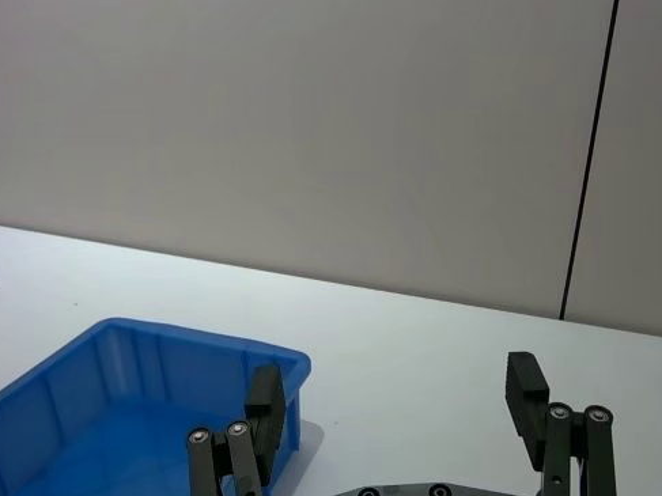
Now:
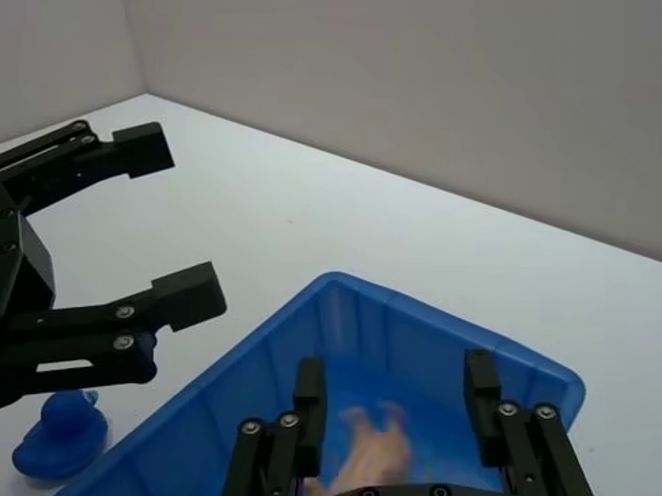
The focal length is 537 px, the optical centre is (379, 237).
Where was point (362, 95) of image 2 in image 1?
[143, 193]
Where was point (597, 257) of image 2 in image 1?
[347, 297]
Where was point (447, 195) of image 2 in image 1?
[227, 268]
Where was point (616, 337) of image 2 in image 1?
[359, 348]
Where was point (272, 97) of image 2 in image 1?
[57, 203]
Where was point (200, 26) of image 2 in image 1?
out of view
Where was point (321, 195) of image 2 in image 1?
[109, 281]
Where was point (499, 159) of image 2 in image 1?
[265, 233]
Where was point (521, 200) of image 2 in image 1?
[287, 264]
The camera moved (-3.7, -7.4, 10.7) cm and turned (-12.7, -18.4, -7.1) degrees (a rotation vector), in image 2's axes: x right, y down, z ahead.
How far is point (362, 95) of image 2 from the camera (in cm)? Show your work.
In image 1: (143, 193)
Lens distortion: small
With the camera's turn undone = (143, 193) rotated by (12.7, 18.4, 7.1) degrees = (337, 59)
Disparity in y = 59 - 95 = -36 px
Pixels from centre = 59 - 237 = -178 px
Depth = (focal length · move down - pixels from centre · move ahead) / disparity = (537 · (-7.4) - (-178) · 10.7) / (-36) = (-3973.8 - (-1904.6)) / (-36) = -2069.2 / (-36) = 57.5 cm
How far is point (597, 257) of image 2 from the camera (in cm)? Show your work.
In image 1: (347, 297)
Lens distortion: small
With the camera's turn undone = (347, 297) rotated by (12.7, 18.4, 7.1) degrees = (523, 183)
Disparity in x = 523 - 597 = -74 px
Pixels from centre = 523 - 379 = 144 px
Depth = (focal length · move right - pixels from centre · move ahead) / disparity = (537 · (-3.7) - 144 · 10.7) / (-74) = (-1986.9 - 1540.8) / (-74) = -3527.7 / (-74) = 47.7 cm
